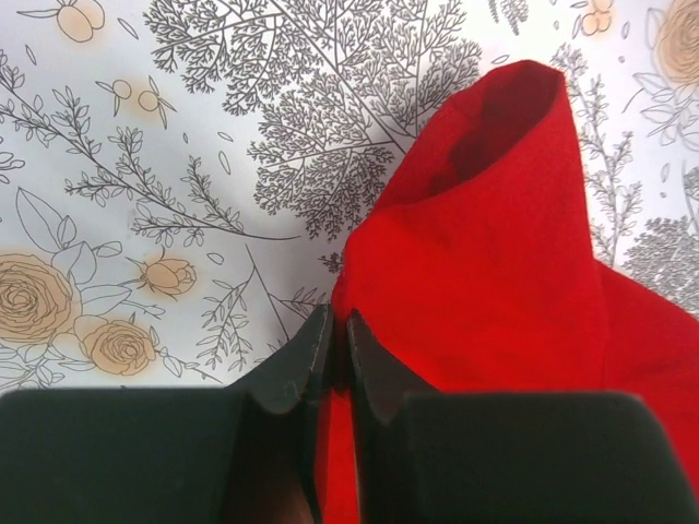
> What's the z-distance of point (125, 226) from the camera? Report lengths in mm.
164 mm
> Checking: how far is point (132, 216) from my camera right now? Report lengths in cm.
16.3 cm
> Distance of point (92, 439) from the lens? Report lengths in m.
0.032 m
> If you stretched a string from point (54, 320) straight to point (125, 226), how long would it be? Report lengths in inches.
2.0 in
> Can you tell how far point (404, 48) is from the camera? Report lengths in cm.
16.2 cm
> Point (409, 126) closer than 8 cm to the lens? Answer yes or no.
no
